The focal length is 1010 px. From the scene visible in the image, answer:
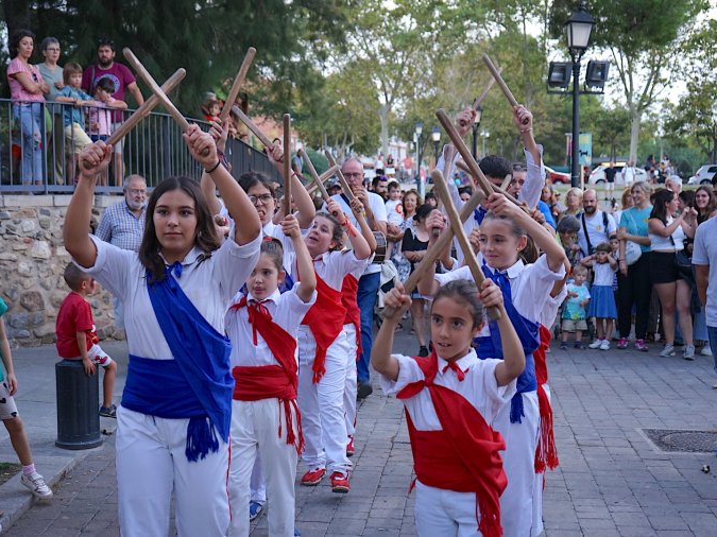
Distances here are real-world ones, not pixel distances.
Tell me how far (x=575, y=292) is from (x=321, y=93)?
656 cm

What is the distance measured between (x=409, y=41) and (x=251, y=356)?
129ft

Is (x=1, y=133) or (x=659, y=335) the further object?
(x=659, y=335)

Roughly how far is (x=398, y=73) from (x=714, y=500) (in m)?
39.8

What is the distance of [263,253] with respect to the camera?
541cm

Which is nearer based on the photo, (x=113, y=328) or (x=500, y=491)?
(x=500, y=491)

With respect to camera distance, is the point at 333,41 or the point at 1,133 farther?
the point at 333,41

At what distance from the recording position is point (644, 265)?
43.5 ft

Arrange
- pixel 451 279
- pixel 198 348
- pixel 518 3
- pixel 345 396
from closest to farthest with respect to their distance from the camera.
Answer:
pixel 198 348 < pixel 451 279 < pixel 345 396 < pixel 518 3

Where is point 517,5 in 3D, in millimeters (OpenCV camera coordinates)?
(5670, -9361, 36096)

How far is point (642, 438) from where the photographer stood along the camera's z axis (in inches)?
327

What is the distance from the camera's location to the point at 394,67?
4471 cm

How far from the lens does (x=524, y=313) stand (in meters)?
4.98

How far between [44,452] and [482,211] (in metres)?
3.54

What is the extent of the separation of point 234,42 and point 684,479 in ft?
31.7

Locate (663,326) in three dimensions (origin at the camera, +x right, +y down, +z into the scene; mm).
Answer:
(3967, 754, 13247)

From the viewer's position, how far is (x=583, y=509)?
20.8 feet

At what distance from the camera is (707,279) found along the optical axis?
26.5 feet

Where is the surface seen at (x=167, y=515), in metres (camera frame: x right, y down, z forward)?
(-0.75, 0.97, 3.94)

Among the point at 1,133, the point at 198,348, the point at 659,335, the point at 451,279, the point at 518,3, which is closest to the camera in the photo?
the point at 198,348

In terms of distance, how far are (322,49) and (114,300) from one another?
6856 millimetres

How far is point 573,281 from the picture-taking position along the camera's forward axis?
13634mm

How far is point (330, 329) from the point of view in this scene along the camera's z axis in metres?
6.72
